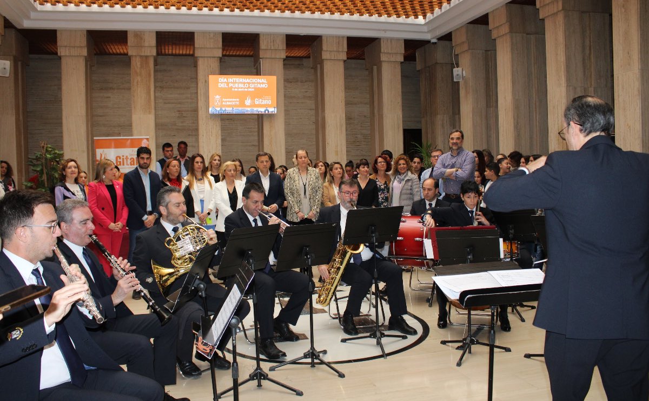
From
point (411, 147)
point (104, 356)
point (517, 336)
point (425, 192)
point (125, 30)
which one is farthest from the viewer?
point (411, 147)

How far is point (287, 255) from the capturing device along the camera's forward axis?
13.8 feet

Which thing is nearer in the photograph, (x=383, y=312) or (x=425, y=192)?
(x=383, y=312)

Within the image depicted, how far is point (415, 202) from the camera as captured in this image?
21.8ft

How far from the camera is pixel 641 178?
7.10ft

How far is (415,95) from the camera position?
646 inches

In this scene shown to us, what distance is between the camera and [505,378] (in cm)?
404

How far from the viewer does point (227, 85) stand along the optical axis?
40.4 feet

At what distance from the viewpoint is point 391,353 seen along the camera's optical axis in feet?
15.3

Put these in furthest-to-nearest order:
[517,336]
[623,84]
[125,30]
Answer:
[125,30], [623,84], [517,336]

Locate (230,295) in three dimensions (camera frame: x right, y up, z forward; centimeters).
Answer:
(-50, -50, 278)

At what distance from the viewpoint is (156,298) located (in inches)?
165

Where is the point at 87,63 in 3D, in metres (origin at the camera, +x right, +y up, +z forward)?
(-5.42, 3.14, 12.05)

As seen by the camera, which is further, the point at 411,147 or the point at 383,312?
the point at 411,147

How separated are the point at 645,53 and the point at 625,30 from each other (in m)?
0.49

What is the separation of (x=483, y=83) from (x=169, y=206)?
1000 centimetres

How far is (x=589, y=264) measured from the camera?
216 centimetres

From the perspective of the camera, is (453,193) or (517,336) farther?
(453,193)

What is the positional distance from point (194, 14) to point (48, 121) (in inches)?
219

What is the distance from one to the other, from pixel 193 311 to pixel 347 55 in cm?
1236

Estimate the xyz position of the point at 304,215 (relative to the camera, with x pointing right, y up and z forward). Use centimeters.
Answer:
(-28, -22, 755)

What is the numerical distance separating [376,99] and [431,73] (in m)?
1.93

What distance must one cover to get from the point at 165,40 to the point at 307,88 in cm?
441
